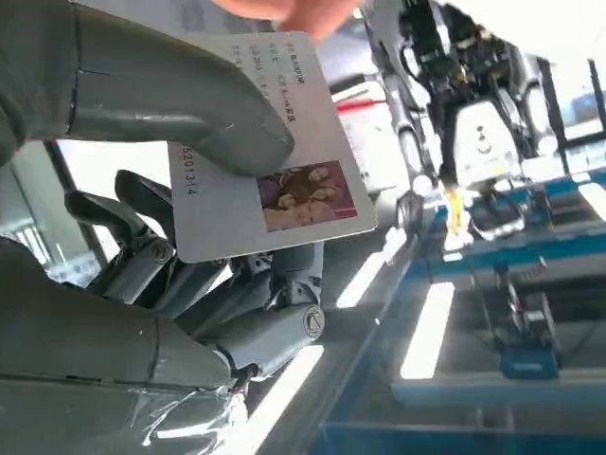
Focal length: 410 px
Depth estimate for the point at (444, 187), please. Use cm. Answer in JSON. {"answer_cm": 200.0}
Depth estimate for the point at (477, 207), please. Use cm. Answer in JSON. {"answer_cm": 205.9}
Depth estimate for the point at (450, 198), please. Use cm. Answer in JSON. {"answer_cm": 200.7}
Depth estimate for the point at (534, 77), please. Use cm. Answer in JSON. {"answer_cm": 194.2}
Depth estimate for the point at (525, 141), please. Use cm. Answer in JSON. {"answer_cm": 196.5}
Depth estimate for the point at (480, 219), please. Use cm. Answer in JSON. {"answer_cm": 205.2}
